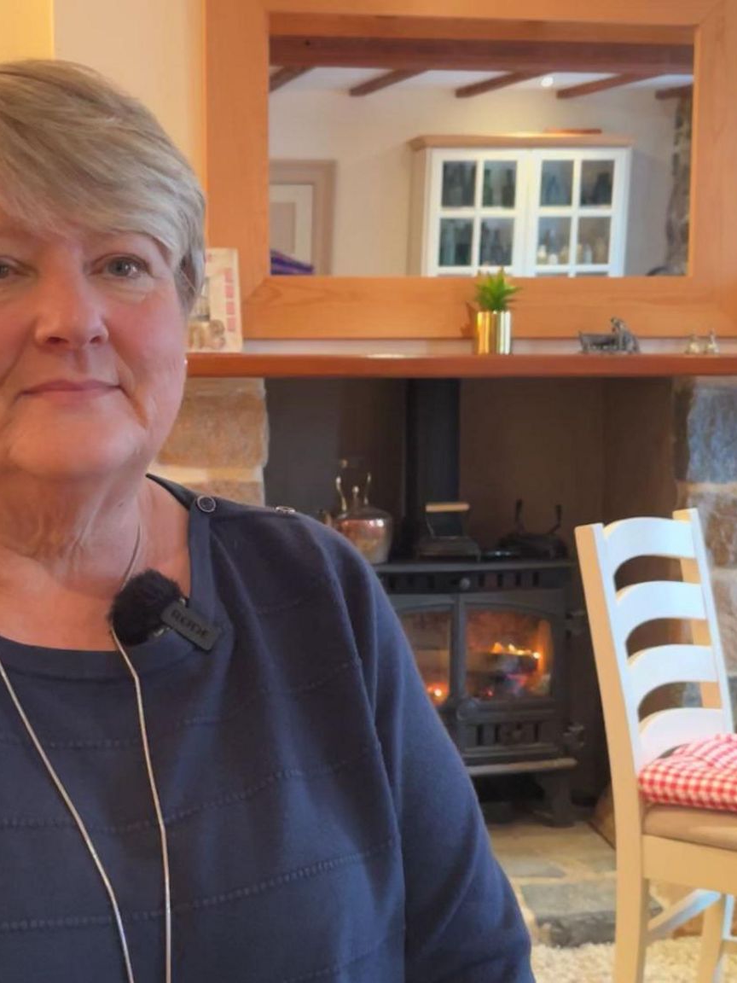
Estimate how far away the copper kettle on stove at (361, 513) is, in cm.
284.2
